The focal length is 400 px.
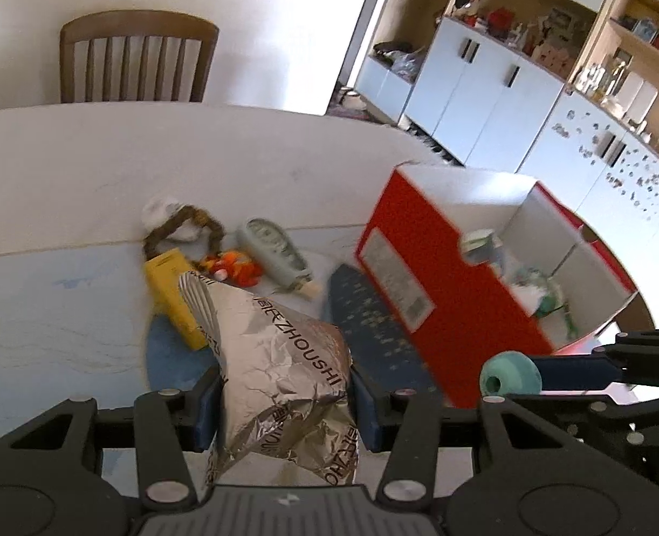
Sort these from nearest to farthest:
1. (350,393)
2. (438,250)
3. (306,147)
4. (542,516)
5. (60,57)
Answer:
1. (542,516)
2. (350,393)
3. (438,250)
4. (306,147)
5. (60,57)

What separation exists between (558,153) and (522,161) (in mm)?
244

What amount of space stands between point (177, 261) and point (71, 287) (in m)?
0.092

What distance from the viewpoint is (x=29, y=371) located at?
210 mm

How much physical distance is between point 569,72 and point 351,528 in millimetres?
2316

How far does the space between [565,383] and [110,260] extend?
338mm

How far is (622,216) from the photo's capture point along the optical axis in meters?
1.573

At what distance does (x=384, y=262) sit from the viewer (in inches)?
14.88

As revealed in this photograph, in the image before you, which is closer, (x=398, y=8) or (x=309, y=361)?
(x=309, y=361)

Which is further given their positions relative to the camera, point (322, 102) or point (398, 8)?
point (398, 8)

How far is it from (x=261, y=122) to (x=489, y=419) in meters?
0.564

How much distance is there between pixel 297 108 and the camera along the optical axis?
1426 millimetres

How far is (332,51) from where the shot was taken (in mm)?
1304

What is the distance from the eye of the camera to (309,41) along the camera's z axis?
1.232m

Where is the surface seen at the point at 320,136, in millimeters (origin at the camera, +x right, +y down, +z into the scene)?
(-12, -203, 599)

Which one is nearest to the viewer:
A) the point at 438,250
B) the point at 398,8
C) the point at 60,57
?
the point at 438,250

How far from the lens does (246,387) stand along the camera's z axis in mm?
122

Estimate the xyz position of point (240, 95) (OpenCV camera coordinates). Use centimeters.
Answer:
(-29.3, -59.4, 126.9)

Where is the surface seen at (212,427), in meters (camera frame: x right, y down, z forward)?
(-0.034, 0.047, 0.108)

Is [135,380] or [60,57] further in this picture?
[60,57]

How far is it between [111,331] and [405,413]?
240 millimetres

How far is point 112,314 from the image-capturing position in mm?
269

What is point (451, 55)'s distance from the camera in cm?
228.0
